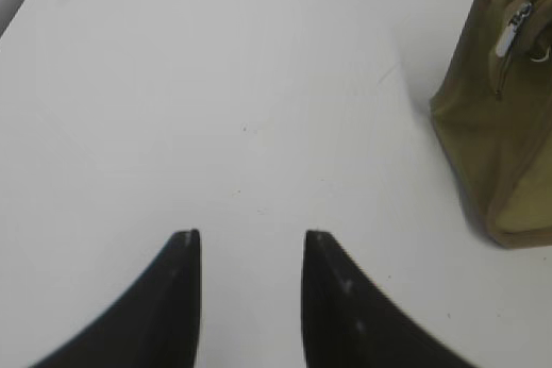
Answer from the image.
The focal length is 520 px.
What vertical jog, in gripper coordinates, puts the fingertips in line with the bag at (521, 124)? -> Down by 5 cm
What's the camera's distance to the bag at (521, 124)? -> About 36 cm
